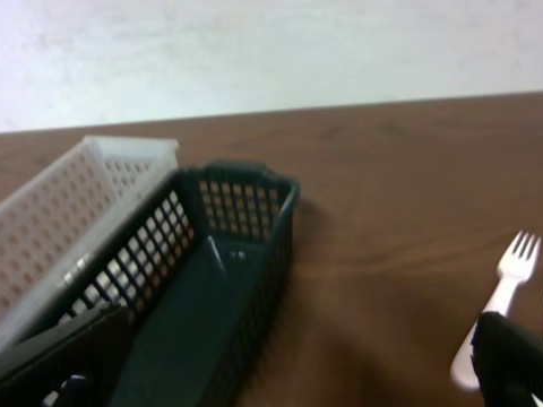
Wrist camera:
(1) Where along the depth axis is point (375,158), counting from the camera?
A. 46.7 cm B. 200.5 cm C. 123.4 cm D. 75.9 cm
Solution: A
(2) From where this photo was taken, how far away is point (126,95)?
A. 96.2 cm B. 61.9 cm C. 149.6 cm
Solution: B
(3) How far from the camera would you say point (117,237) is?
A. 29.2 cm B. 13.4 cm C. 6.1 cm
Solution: A
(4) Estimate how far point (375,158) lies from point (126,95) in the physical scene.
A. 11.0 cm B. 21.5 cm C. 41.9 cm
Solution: C
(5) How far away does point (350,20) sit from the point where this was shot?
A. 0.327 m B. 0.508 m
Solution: B
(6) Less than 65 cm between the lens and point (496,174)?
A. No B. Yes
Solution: B
